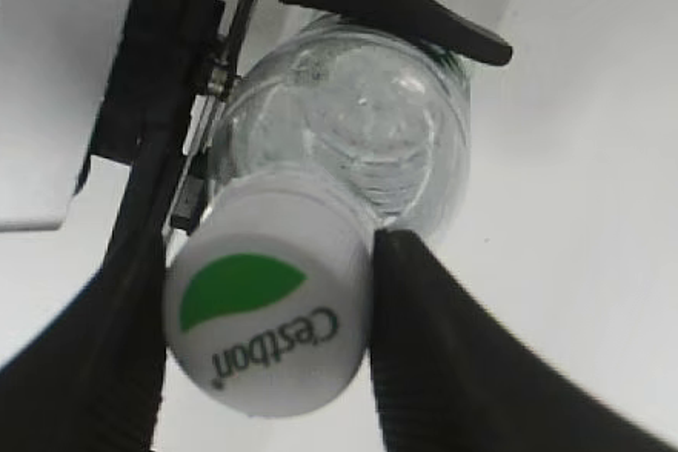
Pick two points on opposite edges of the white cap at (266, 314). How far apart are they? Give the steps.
Actual size ≈ 3.9 cm
Opposite edges: (263, 417), (272, 170)
Size in the image = √((272 - 263)² + (417 - 170)²) = 247 px
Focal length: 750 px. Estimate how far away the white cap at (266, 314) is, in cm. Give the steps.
Distance from the camera = focal length × actual size / size in the image = 750 × 3.9 / 247 = 11.8 cm
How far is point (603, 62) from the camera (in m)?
0.257
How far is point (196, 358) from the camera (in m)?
0.116
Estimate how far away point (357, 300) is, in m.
0.111
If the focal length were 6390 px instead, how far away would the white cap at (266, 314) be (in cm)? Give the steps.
Distance from the camera = focal length × actual size / size in the image = 6390 × 3.9 / 247 = 100.9 cm
